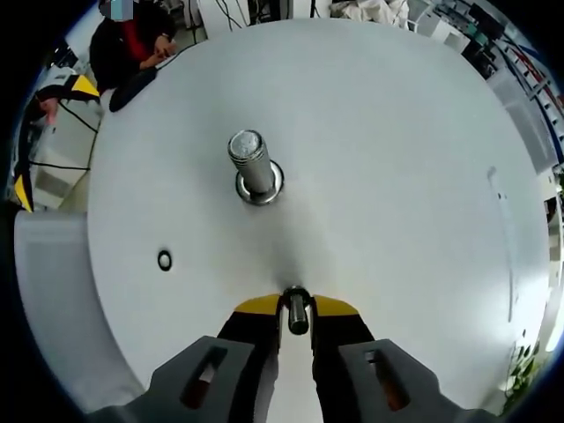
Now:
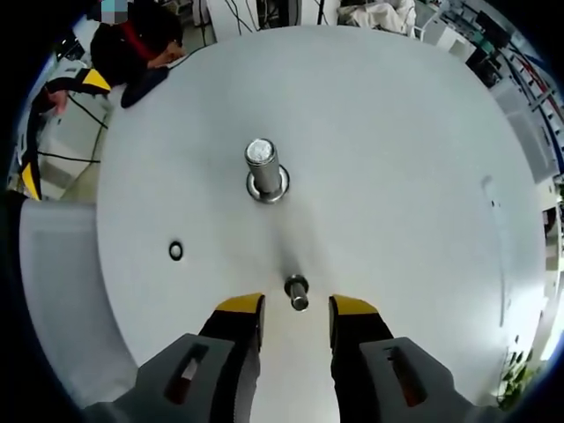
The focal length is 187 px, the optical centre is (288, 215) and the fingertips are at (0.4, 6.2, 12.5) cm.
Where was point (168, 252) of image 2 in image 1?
[157, 262]
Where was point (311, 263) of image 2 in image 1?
[311, 269]
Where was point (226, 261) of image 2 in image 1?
[218, 270]
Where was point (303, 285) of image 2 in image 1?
[303, 296]
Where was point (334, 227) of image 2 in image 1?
[335, 228]
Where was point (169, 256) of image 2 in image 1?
[158, 266]
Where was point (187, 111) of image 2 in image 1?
[175, 110]
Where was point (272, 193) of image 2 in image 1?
[265, 193]
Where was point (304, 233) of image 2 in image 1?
[302, 237]
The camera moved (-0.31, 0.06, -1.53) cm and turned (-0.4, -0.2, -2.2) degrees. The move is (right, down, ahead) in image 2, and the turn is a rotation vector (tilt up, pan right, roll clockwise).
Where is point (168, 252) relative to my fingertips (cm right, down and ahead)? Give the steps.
Match in image 1: (157, 262)
Lens distortion: too large to triangulate
Depth by eye ≈ 16.0 cm
Right of the camera ≈ -12.3 cm
Down from the camera ≈ 3.7 cm
Offset = (right, down, depth) - fingertips = (-12.3, 3.7, 16.0) - (0.4, 6.2, 12.5) = (-12.7, -2.5, 3.5) cm
If I closed now, would that point be between the fingertips? no
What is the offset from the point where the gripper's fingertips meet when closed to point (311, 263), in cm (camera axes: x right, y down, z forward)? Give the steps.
Match in image 1: (311, 269)
Lens distortion: small
Without the rotation = (311, 269) rotated by (0.4, 0.2, 2.2) degrees = (310, 268)
Parallax in y = 268 - 263 = 5 px, too small to triangulate
Depth by eye ≈ 15.7 cm
Right of the camera = (x - centre x) * depth / focal length = (311 - 288) * 15.7 / 187 = 1.9 cm
Down from the camera = (y - centre y) * depth / focal length = (263 - 215) * 15.7 / 187 = 4.0 cm
Offset = (right, down, depth) - fingertips = (1.9, 4.0, 15.7) - (0.4, 6.2, 12.5) = (1.5, -2.2, 3.2) cm
If I closed now, would that point be between the fingertips? no
